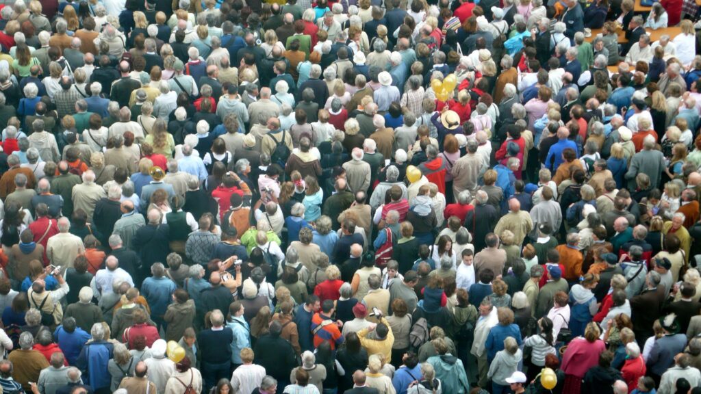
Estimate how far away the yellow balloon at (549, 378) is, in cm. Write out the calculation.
Edge pixels: (548, 367), (548, 390)
Physical size ~ 29.0 cm
Size in pixels = 390 - 367 = 23 px
Focal length ~ 1210 px
Distance from the camera = focal length * physical size / size in pixels = 1210 * 29.0 / 23 = 1525.7 cm
